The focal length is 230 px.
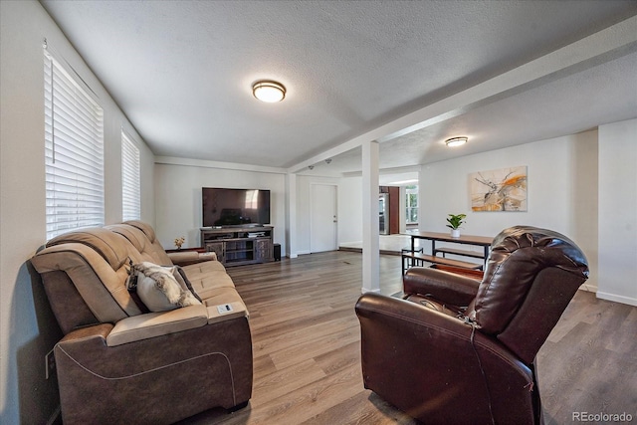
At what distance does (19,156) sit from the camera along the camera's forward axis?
107 cm

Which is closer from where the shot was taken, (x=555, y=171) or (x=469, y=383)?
(x=469, y=383)

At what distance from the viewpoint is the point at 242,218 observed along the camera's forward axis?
518cm

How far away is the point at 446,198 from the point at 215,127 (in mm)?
4675

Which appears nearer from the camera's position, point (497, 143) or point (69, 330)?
point (69, 330)

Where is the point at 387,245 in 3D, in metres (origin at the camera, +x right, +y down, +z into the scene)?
(2.13, 1.01, 7.02)

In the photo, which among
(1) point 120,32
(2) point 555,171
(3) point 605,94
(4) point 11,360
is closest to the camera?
(4) point 11,360

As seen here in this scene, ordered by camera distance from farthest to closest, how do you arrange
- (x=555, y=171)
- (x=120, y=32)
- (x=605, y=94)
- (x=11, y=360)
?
1. (x=555, y=171)
2. (x=605, y=94)
3. (x=120, y=32)
4. (x=11, y=360)

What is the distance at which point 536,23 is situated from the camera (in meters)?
1.35

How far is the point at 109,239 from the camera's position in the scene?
4.83ft

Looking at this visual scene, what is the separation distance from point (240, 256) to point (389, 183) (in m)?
6.24

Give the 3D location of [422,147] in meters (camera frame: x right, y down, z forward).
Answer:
(1.82, -1.13, 3.99)

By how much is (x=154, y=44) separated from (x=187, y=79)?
41cm

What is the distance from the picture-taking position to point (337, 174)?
6.71m

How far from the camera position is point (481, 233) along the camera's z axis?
4.40m

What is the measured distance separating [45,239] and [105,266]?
40cm

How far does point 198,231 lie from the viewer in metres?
4.98

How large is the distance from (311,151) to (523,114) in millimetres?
3026

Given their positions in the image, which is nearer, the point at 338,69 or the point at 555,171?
the point at 338,69

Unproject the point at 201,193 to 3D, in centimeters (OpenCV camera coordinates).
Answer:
(-255, -41, 496)

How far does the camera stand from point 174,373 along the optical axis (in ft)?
3.88

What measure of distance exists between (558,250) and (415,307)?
64 centimetres

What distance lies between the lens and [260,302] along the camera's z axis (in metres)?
2.93
